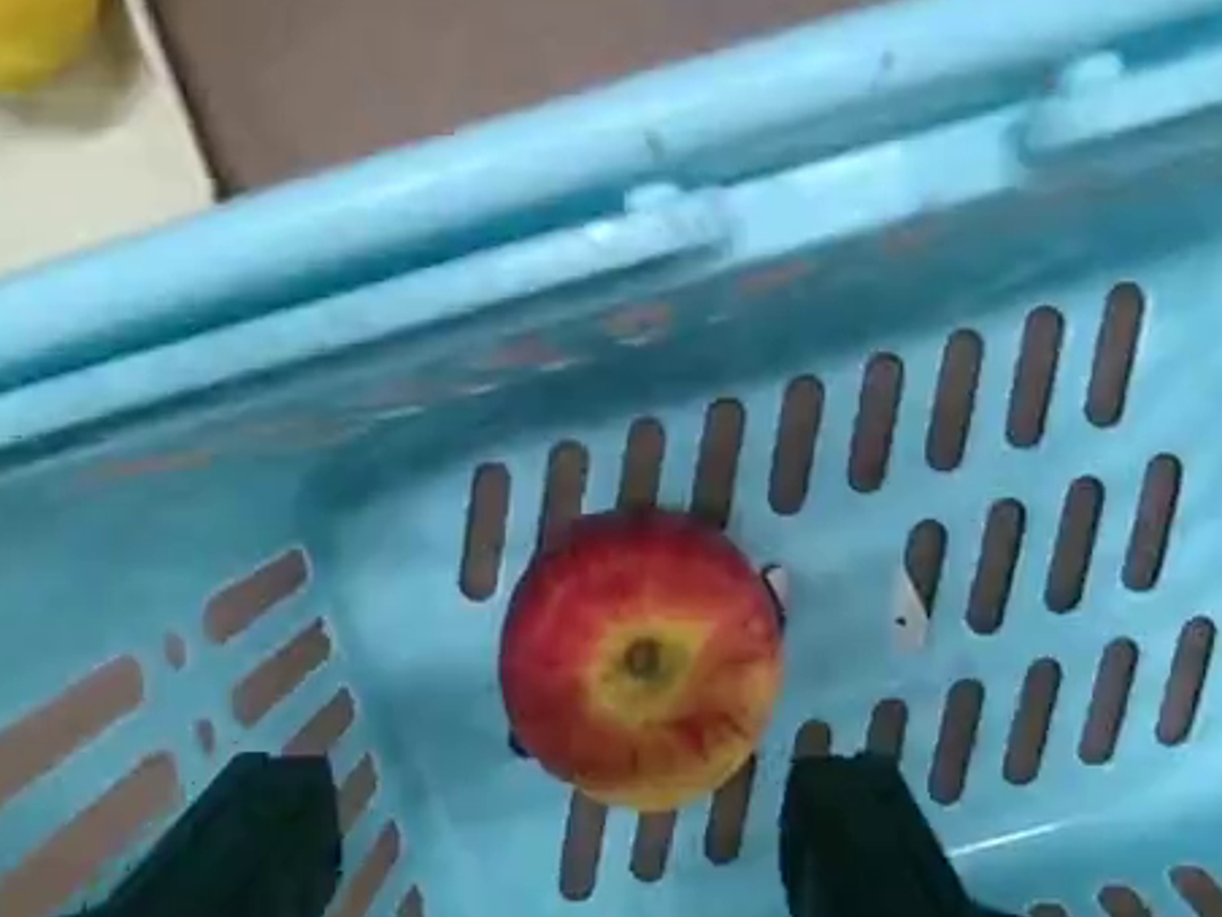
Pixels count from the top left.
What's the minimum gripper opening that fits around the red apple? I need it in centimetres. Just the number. 6.2
